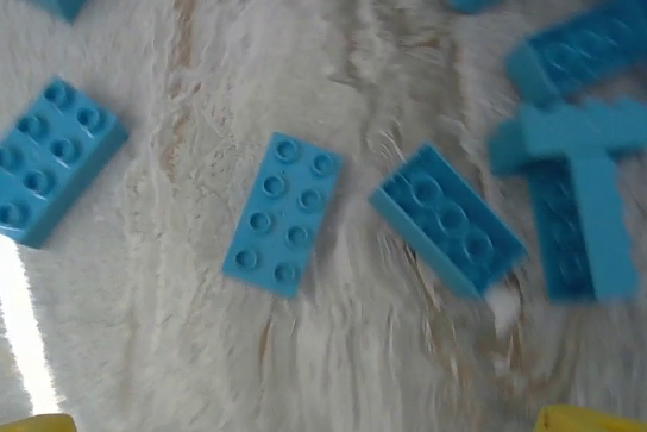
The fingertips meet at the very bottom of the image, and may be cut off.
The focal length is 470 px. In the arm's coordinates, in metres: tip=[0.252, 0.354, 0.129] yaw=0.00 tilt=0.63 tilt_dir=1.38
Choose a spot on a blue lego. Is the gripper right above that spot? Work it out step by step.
Blue lego: at (55, 150)
Going straight down, the gripper lands at: (270, 381)
Gap right in the image ≈ -0.086 m
Gap up in the image ≈ 0.093 m
Image right, in the arm's axes = (cos(yaw), sin(yaw)) = (cos(0.00), sin(0.00)) = (1.000, 0.000)
Image up, in the arm's axes = (-sin(yaw), cos(yaw)) = (0.000, 1.000)
Move = gap right × image right + gap up × image up = -0.086 × (1.000, 0.000) + 0.093 × (0.000, 1.000) = (-0.086, 0.093) m
Goal = tip + move = (0.252, 0.354) + (-0.086, 0.093) = (0.166, 0.447) m
Distance to move = √((-0.086)² + 0.093²) = 0.127 m
Lined up (within 0.02 m)? 0.127 ≥ 0.02, so no
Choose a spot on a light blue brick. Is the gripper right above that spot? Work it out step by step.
Light blue brick: at (573, 55)
Going straight down, the gripper lands at: (270, 381)
Gap right in the image ≈ 0.140 m
Gap up in the image ≈ 0.146 m
Image right, in the arm's axes = (cos(yaw), sin(yaw)) = (cos(0.00), sin(0.00)) = (1.000, 0.000)
Image up, in the arm's axes = (-sin(yaw), cos(yaw)) = (0.000, 1.000)
Move = gap right × image right + gap up × image up = 0.140 × (1.000, 0.000) + 0.146 × (0.000, 1.000) = (0.140, 0.146) m
Goal = tip + move = (0.252, 0.354) + (0.140, 0.146) = (0.392, 0.500) m
Distance to move = √(0.140² + 0.146²) = 0.202 m
Lined up (within 0.02 m)? 0.202 ≥ 0.02, so no
